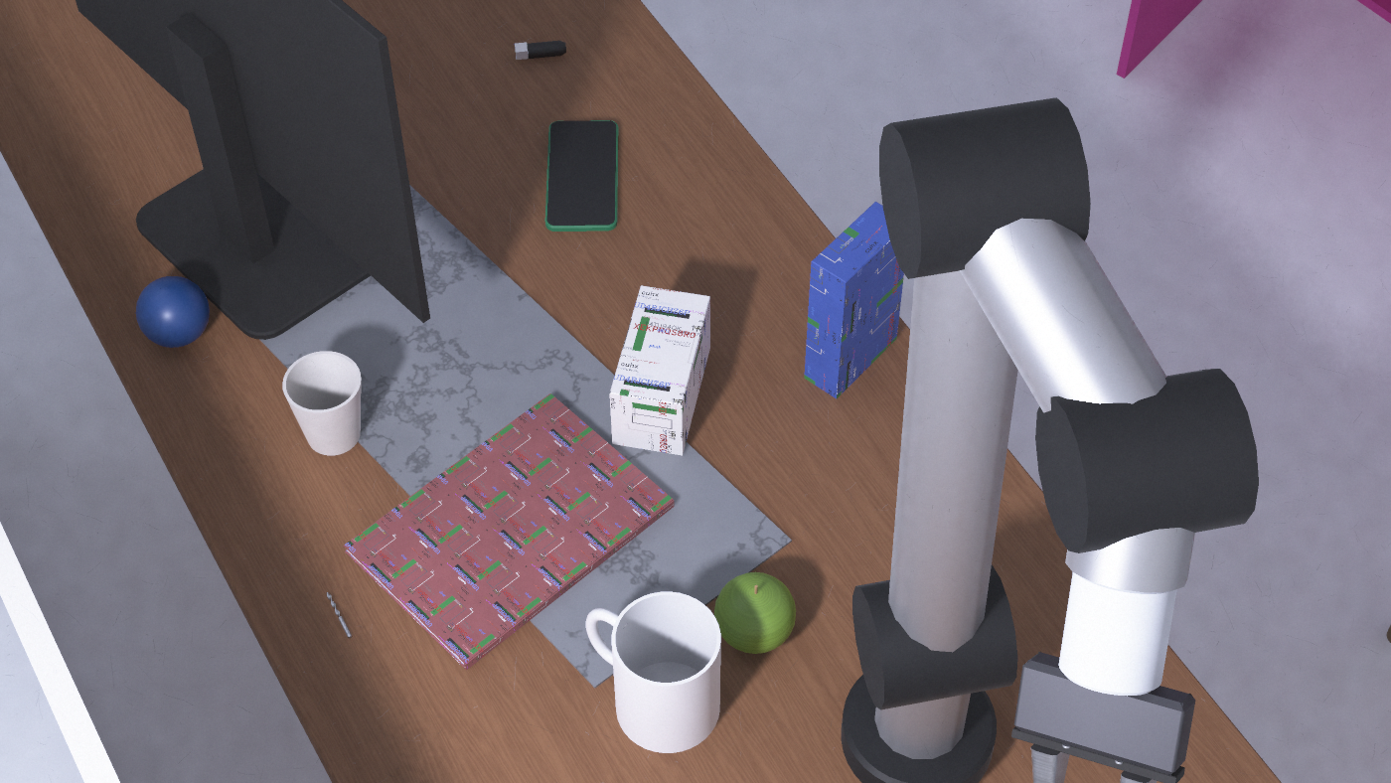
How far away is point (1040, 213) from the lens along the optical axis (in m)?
1.277

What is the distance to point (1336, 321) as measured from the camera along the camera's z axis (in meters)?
2.921

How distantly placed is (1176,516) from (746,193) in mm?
966

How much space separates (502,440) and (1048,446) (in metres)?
0.762

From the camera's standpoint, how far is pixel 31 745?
8.331 feet

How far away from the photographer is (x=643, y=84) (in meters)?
2.256

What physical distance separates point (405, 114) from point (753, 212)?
1.241ft

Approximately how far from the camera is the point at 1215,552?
269.7 centimetres

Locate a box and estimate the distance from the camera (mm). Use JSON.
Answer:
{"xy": [852, 303], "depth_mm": 1913}

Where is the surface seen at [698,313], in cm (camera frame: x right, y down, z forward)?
(0.3, -7.0, 196.6)

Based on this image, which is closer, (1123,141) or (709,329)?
(709,329)

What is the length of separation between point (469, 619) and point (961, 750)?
0.428 metres

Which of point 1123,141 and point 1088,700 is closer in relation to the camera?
point 1088,700

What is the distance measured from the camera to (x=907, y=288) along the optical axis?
295.8 cm

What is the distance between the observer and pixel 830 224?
303.0cm

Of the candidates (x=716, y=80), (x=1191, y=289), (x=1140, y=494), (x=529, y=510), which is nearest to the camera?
(x=1140, y=494)

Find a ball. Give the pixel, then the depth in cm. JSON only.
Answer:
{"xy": [172, 311], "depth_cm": 199.7}

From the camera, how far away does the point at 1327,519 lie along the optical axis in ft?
8.948

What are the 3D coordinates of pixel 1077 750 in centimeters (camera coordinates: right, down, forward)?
(23.5, 22.1, 134.2)
